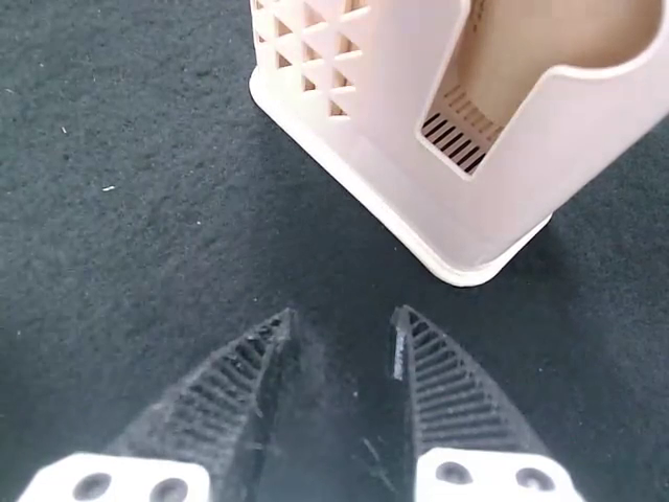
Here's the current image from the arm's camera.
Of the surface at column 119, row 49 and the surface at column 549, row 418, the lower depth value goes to the surface at column 549, row 418.
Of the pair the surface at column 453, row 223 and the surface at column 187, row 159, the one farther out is the surface at column 187, row 159.
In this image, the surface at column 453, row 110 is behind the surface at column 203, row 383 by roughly 8.4 centimeters.
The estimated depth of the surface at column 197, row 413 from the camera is 9.2 centimeters.
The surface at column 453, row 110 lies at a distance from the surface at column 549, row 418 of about 11.9 centimeters.
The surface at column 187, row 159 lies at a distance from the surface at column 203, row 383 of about 12.2 centimeters.
